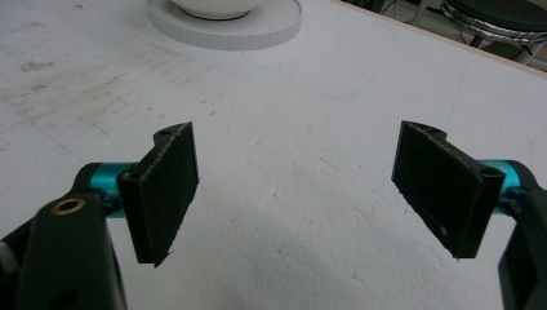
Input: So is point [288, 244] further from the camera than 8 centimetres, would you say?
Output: Yes
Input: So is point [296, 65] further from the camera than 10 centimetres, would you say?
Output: Yes
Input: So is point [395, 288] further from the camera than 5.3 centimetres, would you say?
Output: Yes
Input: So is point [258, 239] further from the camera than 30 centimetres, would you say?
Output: No
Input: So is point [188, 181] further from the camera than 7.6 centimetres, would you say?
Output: Yes
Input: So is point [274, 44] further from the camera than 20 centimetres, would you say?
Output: Yes
